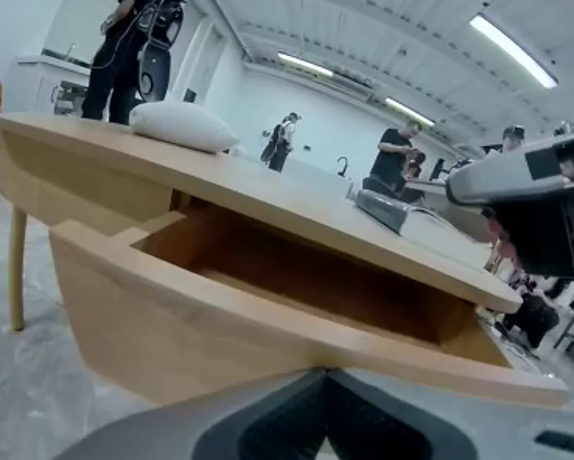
Prompt: From this vantage point, how far off is pixel column 245, row 120? No need to be exact.
Response: 16 ft.

Prompt: From this vantage point, how far off is pixel column 455, row 94? No need to be exact.
Response: 11 ft.

Prompt: From this vantage point, how far off is pixel column 504, row 84? No need to be exact.
Response: 7 ft.

Prompt: From this vantage point, how far off is pixel column 525, row 325? No need to be exact.
Response: 4 ft.

Prompt: From this vantage point, how far off is pixel column 448, row 154? No need to be exact.
Response: 15 ft.

Prompt: Distance of pixel column 455, row 94 relative to pixel column 245, row 120? No need to be exact.
Response: 14 ft.

